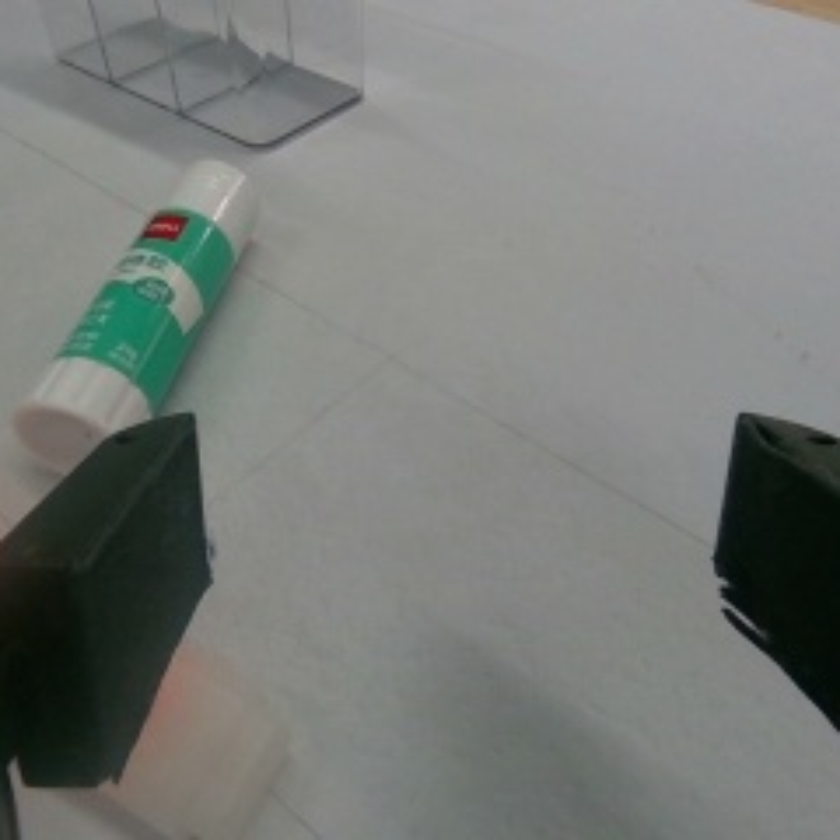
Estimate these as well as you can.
Question: How wide should I open the fingers to get around the glue stick at (99, 393)? I need it in cm.
Answer: 2.3 cm

